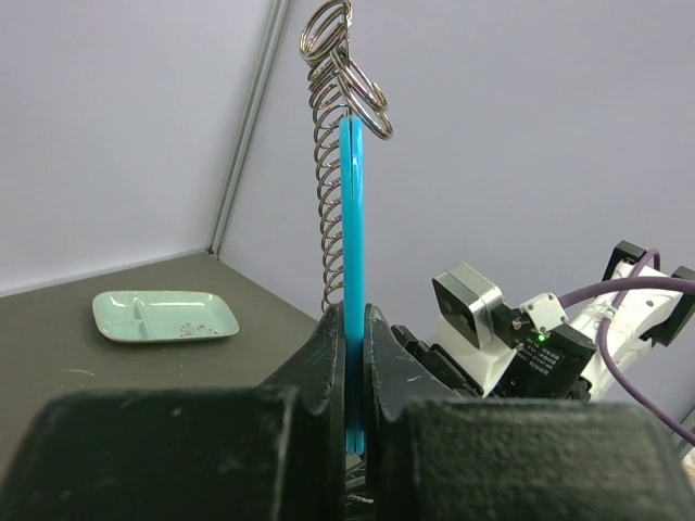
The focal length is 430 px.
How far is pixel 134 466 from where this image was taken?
3.1cm

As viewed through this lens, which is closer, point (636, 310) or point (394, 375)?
point (394, 375)

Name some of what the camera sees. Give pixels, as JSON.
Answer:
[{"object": "blue key", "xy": [351, 217]}, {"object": "coiled wire", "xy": [330, 195]}]

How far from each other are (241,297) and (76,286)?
0.968 ft

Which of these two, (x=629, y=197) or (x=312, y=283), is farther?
(x=312, y=283)

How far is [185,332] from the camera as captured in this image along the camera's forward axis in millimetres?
701

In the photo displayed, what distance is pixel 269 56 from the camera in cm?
90.9

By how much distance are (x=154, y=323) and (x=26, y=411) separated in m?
0.225

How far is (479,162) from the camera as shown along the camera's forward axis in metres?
0.766

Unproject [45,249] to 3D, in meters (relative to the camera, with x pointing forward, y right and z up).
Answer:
(0.695, -0.510, 0.020)

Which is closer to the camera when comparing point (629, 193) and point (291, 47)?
point (629, 193)

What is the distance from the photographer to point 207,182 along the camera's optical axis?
3.147 ft

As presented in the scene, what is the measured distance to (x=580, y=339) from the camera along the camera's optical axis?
0.290 meters

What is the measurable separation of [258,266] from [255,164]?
0.242 m

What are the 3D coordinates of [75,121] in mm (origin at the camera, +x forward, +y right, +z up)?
(641, -425, 215)

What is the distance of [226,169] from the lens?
994 mm

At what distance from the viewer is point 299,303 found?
0.997 meters

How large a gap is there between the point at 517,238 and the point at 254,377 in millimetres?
514
